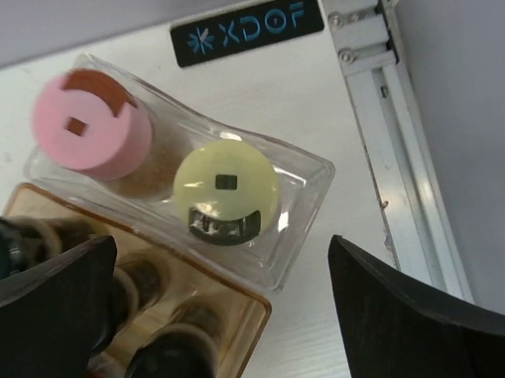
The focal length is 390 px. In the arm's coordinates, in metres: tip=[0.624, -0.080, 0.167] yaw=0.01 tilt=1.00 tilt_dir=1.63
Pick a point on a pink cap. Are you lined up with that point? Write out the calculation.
Pink cap: at (90, 134)
Where the gripper would land, going straight down: (227, 245)
Offset right in the image ≈ -0.064 m
Offset up in the image ≈ 0.052 m
Image right, in the arm's axes = (cos(yaw), sin(yaw)) = (cos(0.01), sin(0.01)) = (1.000, 0.010)
Image up, in the arm's axes = (-sin(yaw), cos(yaw)) = (-0.010, 1.000)
Move = offset right × image right + offset up × image up = -0.064 × (1.000, 0.010) + 0.052 × (-0.010, 1.000) = (-0.065, 0.051) m
Goal = tip + move = (0.624, -0.080) + (-0.065, 0.051) = (0.559, -0.029) m
Length of the move = √((-0.065)² + 0.051²) = 0.083 m
Lined up (within 0.02 m)? 0.083 ≥ 0.02, so no
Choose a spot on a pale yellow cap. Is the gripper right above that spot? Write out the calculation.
Pale yellow cap: at (225, 189)
Where the gripper would land, going straight down: (227, 245)
Offset right in the image ≈ -0.001 m
Offset up in the image ≈ 0.025 m
Image right, in the arm's axes = (cos(yaw), sin(yaw)) = (cos(0.01), sin(0.01)) = (1.000, 0.010)
Image up, in the arm's axes = (-sin(yaw), cos(yaw)) = (-0.010, 1.000)
Move = offset right × image right + offset up × image up = -0.001 × (1.000, 0.010) + 0.025 × (-0.010, 1.000) = (-0.001, 0.025) m
Goal = tip + move = (0.624, -0.080) + (-0.001, 0.025) = (0.623, -0.055) m
Length of the move = √((-0.001)² + 0.025²) = 0.025 m
Lined up (within 0.02 m)? 0.025 ≥ 0.02, so no
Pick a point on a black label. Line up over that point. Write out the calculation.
Black label: at (247, 27)
Where the gripper would land, going straight down: (227, 245)
Offset right in the image ≈ 0.003 m
Offset up in the image ≈ 0.165 m
Image right, in the arm's axes = (cos(yaw), sin(yaw)) = (cos(0.01), sin(0.01)) = (1.000, 0.010)
Image up, in the arm's axes = (-sin(yaw), cos(yaw)) = (-0.010, 1.000)
Move = offset right × image right + offset up × image up = 0.003 × (1.000, 0.010) + 0.165 × (-0.010, 1.000) = (0.001, 0.165) m
Goal = tip + move = (0.624, -0.080) + (0.001, 0.165) = (0.625, 0.085) m
Length of the move = √(0.001² + 0.165²) = 0.165 m
Lined up before the move (within 0.02 m)? 0.165 ≥ 0.02, so no
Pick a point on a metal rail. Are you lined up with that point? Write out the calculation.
Metal rail: at (407, 157)
Where the gripper would land, going straight down: (227, 245)
Offset right in the image ≈ 0.126 m
Offset up in the image ≈ 0.070 m
Image right, in the arm's axes = (cos(yaw), sin(yaw)) = (cos(0.01), sin(0.01)) = (1.000, 0.010)
Image up, in the arm's axes = (-sin(yaw), cos(yaw)) = (-0.010, 1.000)
Move = offset right × image right + offset up × image up = 0.126 × (1.000, 0.010) + 0.070 × (-0.010, 1.000) = (0.125, 0.071) m
Goal = tip + move = (0.624, -0.080) + (0.125, 0.071) = (0.749, -0.009) m
Length of the move = √(0.125² + 0.071²) = 0.144 m
Lined up (within 0.02 m)? 0.144 ≥ 0.02, so no
